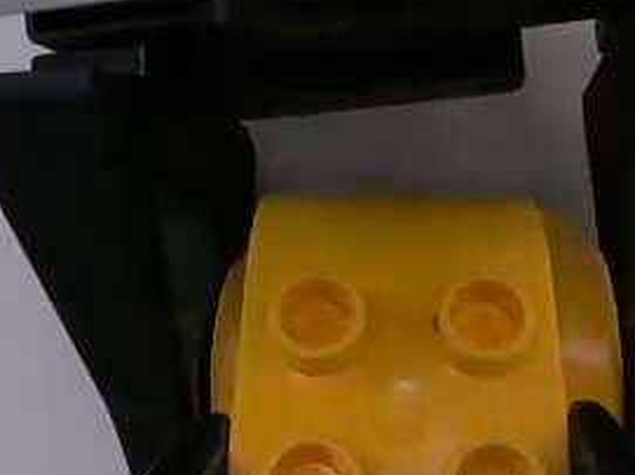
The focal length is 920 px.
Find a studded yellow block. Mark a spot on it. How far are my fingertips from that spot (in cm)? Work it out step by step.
Where the fingertips would meet: at (403, 462), depth ≈ 9.5 cm
Studded yellow block: at (401, 361), depth ≈ 9.0 cm
Ahead = object depth - fingertip depth = 9.0 - 9.5 = -0.5 cm
Right of the fingertips ≈ 0.0 cm
Down from the fingertips ≈ -1.2 cm
Distance = sqrt(ahead^2 + right^2 + down^2) = sqrt((-0.5)^2 + 0.0^2 + (-1.2)^2) = 1.3 cm
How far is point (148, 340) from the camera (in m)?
0.114
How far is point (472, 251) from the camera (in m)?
0.097
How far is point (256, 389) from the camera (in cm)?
8.8
